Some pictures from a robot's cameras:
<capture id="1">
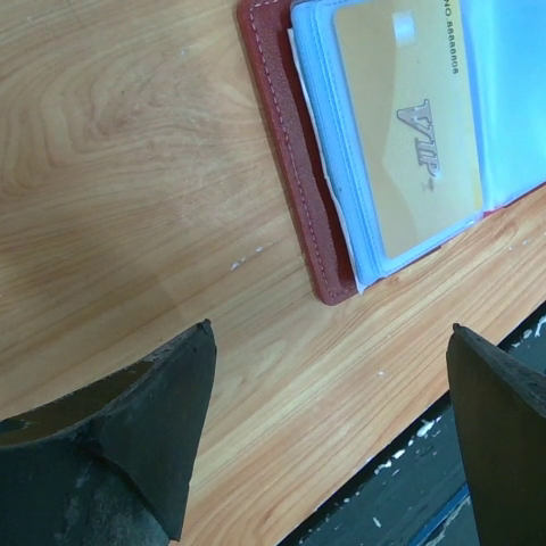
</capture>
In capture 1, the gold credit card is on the right.
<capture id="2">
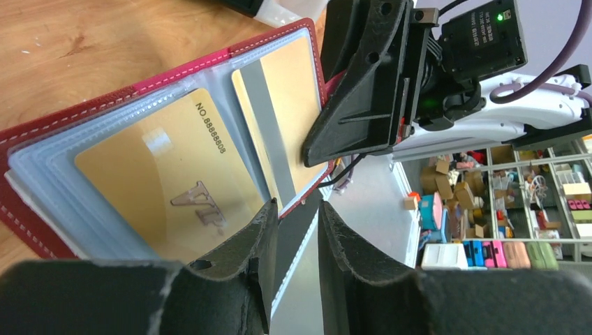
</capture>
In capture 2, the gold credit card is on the left.
